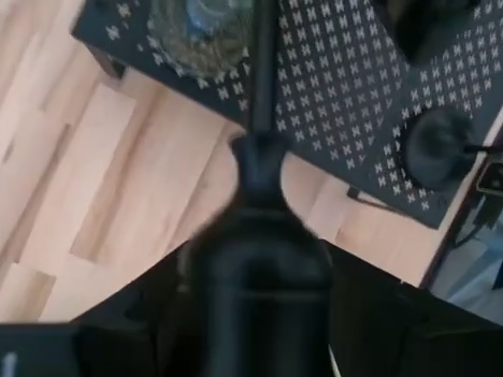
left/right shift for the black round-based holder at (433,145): 15.1 cm to the right
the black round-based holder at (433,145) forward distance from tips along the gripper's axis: 17.2 cm
